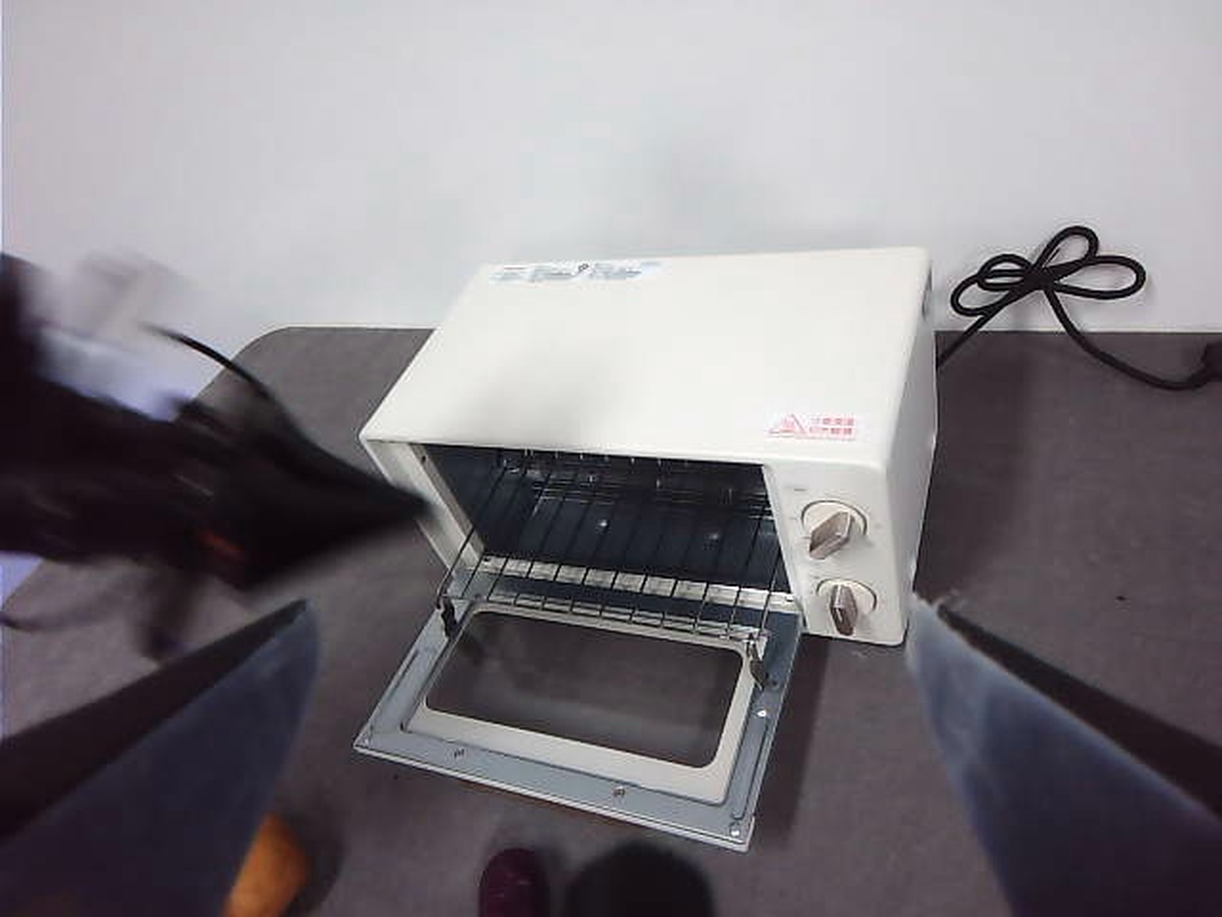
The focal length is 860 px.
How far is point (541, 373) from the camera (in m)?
0.599
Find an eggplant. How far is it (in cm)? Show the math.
Pixel: (510, 885)
Endpoints: (480, 881), (548, 881)
Apparent size = 548 - 480 = 68 px
Real size: about 4.3 cm
Distance from the camera = focal length * real size / apparent size = 860 * 4.3 / 68 = 54.4 cm
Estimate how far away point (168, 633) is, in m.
0.380
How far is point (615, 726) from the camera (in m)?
0.618
